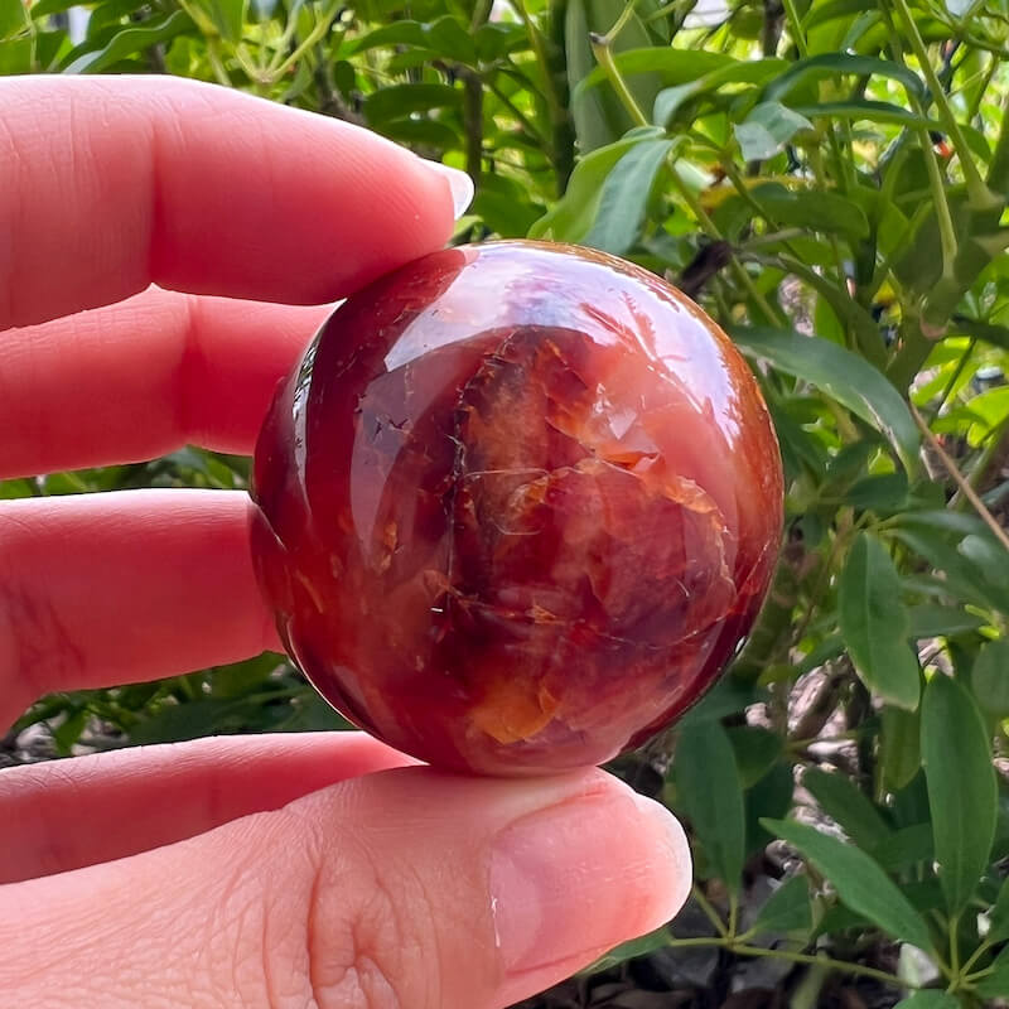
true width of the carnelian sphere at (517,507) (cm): 4.8
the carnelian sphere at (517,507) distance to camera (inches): 5.7
